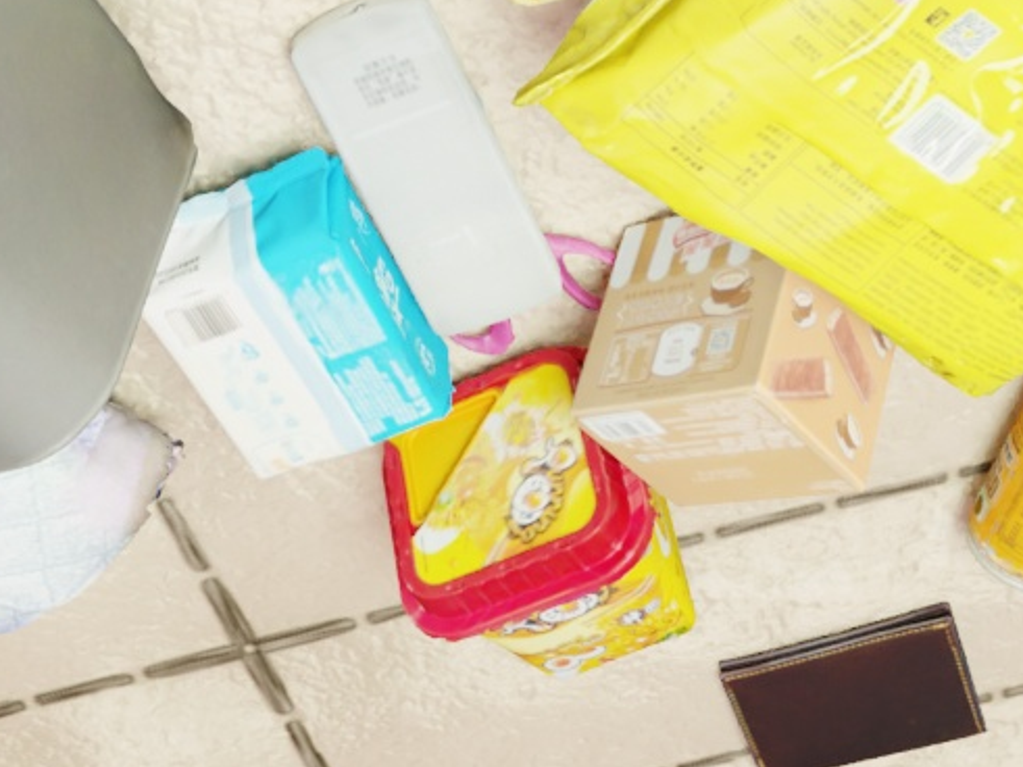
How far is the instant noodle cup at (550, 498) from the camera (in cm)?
83.9
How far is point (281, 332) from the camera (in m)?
0.747
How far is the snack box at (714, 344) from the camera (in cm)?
76.1
